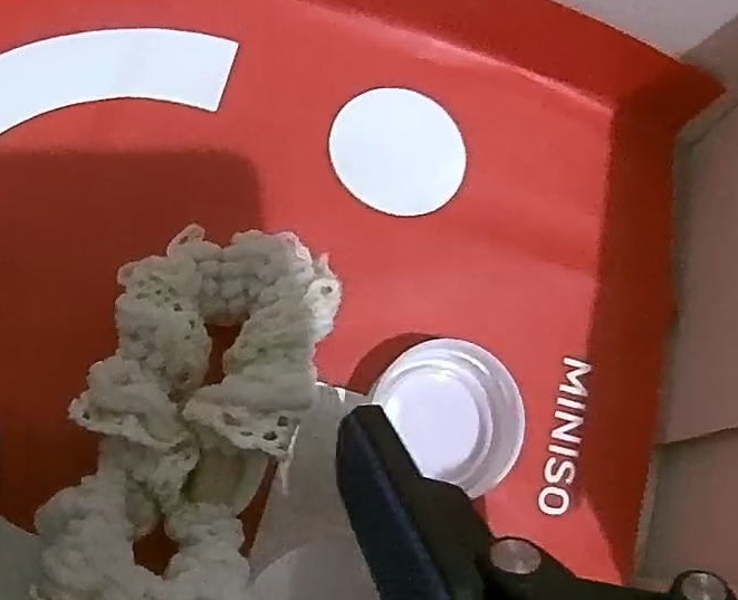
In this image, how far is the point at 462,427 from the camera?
0.15 meters

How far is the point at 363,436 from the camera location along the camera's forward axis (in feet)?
0.33

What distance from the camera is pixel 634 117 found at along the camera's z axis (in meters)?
0.19

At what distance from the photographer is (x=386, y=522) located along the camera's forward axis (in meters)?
0.09

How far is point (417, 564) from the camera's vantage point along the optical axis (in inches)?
3.11

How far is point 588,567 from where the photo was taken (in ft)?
0.51

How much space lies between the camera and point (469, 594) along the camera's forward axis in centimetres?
7.2

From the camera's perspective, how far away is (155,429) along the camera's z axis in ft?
0.38

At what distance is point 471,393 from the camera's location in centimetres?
15.0
